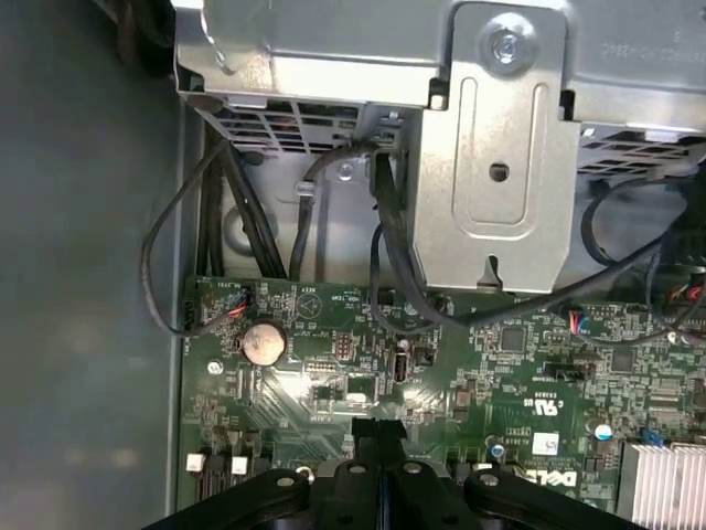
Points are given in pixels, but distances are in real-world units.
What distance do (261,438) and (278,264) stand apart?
0.289 feet

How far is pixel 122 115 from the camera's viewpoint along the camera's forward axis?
5.79 inches

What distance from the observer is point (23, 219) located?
105 millimetres

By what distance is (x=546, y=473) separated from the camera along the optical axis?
0.225 meters

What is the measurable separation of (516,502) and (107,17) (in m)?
0.179

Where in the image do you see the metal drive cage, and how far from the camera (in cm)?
(496,145), 13.0 cm

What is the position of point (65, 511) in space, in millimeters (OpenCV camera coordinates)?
(-86, 72, 129)

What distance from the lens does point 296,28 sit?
0.128m

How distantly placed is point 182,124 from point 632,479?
0.280m

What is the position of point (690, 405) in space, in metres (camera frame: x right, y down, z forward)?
(0.176, 0.071, 0.225)

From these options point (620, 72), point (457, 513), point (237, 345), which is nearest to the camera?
point (457, 513)

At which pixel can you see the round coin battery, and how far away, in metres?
(264, 343), 0.209 metres

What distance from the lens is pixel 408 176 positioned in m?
0.142

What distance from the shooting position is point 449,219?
0.431 ft

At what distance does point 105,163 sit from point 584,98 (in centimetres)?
15.2

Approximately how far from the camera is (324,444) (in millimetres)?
220

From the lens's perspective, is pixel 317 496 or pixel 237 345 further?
pixel 237 345

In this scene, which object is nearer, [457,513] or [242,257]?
[457,513]

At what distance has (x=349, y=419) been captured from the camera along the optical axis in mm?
219
